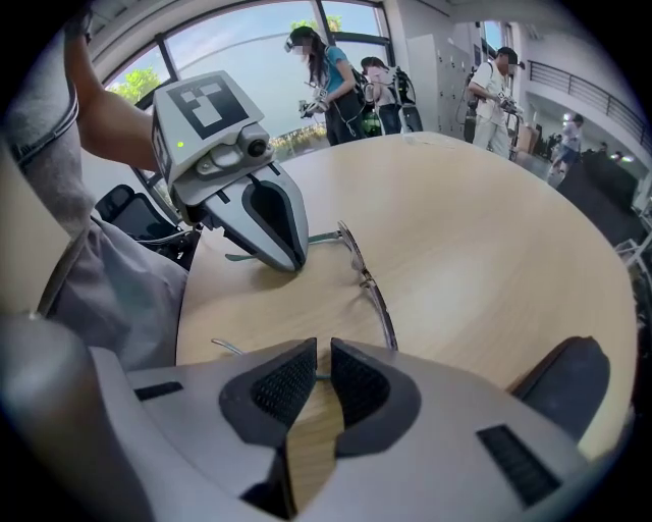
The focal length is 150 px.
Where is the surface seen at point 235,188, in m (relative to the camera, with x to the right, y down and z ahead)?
(-0.084, -0.072, 0.122)

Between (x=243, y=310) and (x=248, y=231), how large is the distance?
3.21 inches

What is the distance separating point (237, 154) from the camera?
112mm

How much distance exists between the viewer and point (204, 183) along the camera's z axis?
105 mm

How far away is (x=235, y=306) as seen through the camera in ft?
0.497

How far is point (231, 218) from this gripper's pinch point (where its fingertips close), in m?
0.120

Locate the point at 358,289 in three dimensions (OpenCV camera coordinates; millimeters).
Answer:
(30, 22, 138)

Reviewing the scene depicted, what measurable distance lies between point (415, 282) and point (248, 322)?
165mm

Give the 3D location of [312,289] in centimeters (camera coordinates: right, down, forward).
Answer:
(-1.3, 2.3, 14.8)

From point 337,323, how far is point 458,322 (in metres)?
0.103

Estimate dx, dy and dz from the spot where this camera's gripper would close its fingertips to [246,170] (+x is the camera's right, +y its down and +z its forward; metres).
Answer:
(-0.070, -0.145, 0.020)

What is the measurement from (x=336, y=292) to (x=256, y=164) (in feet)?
0.491

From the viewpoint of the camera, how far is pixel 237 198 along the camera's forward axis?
4.84 inches

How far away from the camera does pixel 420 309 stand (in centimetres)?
11.4

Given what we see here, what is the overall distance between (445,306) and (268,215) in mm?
196

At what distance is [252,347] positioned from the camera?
12.3 cm

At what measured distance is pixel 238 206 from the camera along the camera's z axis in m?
0.123

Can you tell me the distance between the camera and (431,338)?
9.8cm

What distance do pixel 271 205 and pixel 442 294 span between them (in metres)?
0.193

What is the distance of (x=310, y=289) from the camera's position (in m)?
0.148
